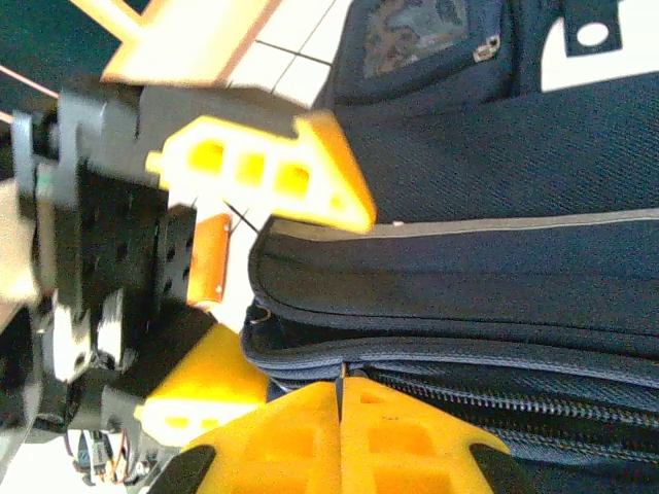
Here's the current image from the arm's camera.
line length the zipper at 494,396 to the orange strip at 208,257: 37 centimeters.
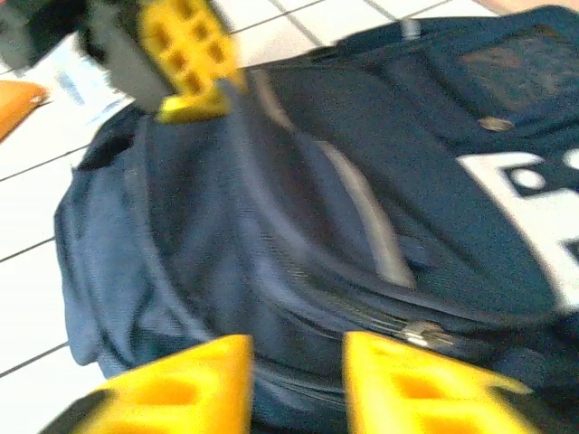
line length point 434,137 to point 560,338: 14 centimeters.
